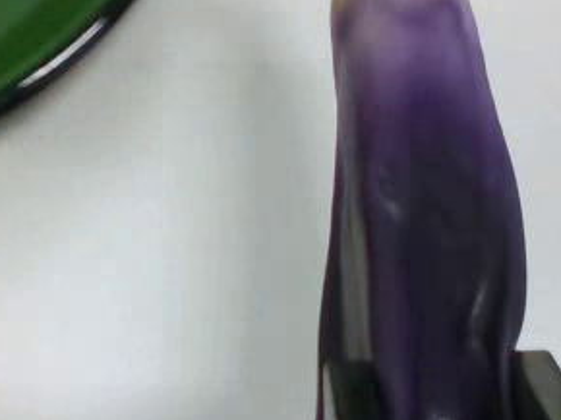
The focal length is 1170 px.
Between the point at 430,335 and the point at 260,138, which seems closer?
the point at 430,335

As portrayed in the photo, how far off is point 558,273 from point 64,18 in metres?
0.14

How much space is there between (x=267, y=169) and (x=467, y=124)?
0.375 ft

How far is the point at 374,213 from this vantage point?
0.19m

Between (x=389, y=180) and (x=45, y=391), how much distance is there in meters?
0.13

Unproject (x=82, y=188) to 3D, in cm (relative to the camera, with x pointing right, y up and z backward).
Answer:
(-5.1, 0.5, -30.0)

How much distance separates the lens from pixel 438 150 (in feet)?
0.63

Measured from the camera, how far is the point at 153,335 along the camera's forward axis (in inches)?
11.35

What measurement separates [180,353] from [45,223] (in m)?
0.05

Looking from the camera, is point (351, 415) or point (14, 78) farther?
point (14, 78)

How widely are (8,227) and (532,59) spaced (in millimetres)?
143

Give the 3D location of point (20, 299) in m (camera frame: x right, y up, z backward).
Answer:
(-0.065, -0.022, -0.290)

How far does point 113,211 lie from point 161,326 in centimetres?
3.3

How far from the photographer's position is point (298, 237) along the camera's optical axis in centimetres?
29.7

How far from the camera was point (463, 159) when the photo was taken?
19.1cm

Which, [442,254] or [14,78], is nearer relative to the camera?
[442,254]

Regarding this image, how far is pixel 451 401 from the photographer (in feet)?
0.58

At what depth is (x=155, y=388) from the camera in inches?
11.19

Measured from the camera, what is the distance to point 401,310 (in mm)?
183

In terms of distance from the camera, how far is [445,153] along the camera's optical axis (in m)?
0.19

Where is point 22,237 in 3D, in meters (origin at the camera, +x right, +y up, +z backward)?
(-0.065, -0.007, -0.295)
